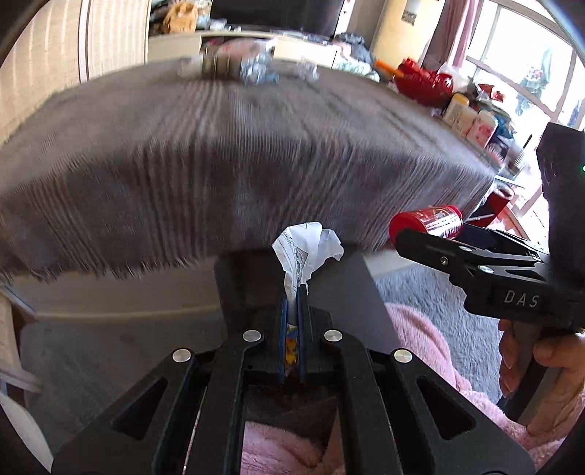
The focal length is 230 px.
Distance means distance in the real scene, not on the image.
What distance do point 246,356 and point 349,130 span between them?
196mm

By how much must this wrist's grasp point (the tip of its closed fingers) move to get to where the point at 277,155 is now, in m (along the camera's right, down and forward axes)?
(-0.012, -0.094, 0.026)

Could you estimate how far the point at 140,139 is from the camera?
0.123 meters

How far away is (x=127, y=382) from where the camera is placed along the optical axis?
0.919ft

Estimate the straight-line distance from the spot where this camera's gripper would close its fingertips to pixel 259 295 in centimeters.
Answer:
11.9

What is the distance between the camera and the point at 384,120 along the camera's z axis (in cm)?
24.8

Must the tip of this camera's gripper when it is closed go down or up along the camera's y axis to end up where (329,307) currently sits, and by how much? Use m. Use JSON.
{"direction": "down", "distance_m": 0.048}

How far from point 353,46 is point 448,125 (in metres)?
1.579

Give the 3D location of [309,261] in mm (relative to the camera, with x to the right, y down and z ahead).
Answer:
(10, 16, 147)

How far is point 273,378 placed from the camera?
6.1 cm

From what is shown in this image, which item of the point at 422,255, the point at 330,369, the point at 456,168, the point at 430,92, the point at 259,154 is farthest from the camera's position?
the point at 430,92

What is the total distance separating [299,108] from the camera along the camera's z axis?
200 millimetres

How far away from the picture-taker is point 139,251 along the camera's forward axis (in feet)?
0.614

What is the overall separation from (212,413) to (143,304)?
407mm

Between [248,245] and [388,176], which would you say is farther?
[248,245]

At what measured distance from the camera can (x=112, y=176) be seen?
4.67 inches

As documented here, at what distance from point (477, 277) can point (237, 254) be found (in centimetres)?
23.7

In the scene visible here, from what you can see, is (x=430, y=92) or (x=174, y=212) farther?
(x=430, y=92)

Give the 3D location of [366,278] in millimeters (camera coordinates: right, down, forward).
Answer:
(96, 57, 282)

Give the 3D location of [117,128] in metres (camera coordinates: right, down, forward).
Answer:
(-0.148, -0.091, 0.130)

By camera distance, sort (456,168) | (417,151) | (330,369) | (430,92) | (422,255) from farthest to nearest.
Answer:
(430,92) > (456,168) > (417,151) > (422,255) > (330,369)

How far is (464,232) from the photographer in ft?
0.532

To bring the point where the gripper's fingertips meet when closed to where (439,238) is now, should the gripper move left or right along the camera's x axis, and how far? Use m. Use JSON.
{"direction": "right", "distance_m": 0.083}

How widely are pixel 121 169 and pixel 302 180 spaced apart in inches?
5.63

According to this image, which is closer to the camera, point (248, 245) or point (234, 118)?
point (234, 118)

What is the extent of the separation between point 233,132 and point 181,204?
70 mm

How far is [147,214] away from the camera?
15.8 centimetres
